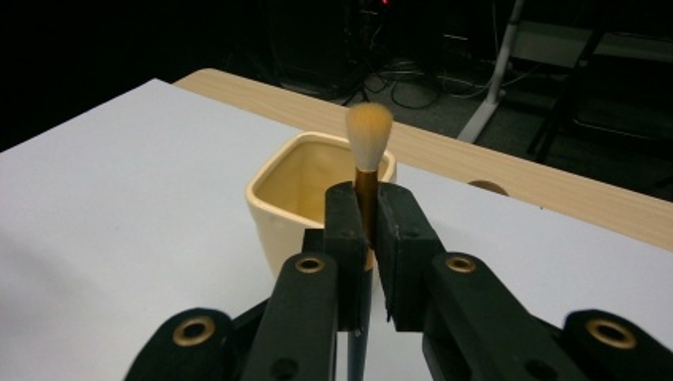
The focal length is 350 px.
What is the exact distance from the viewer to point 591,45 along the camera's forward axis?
30.48 inches

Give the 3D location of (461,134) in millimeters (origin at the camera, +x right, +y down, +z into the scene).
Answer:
(525, -233, 1444)

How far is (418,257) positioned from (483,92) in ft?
6.05

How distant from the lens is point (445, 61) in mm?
1965

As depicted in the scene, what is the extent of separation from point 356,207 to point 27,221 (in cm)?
42.4

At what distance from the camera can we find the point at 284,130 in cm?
45.2

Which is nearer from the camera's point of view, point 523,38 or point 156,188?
point 156,188

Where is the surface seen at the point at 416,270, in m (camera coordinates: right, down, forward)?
(0.018, 0.018, 0.077)

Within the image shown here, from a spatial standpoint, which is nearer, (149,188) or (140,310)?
(140,310)

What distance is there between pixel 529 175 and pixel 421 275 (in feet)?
1.25

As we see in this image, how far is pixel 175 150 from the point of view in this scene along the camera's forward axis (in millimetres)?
434

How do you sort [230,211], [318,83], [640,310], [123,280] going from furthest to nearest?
[318,83], [230,211], [123,280], [640,310]

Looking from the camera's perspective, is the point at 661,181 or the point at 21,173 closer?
the point at 21,173

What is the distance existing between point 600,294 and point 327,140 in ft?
0.80

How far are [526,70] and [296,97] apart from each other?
5.219 feet

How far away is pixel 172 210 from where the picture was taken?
35.9cm

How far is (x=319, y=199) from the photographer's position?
0.964 ft

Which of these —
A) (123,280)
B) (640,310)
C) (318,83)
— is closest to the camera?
(640,310)

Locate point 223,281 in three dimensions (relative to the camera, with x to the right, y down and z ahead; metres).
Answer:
(-0.097, 0.079, 0.295)

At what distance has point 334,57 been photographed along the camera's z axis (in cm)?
163.7

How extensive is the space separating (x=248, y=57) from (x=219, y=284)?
142.6 cm

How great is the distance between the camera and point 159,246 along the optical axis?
326 millimetres

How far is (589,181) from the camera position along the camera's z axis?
1.266ft
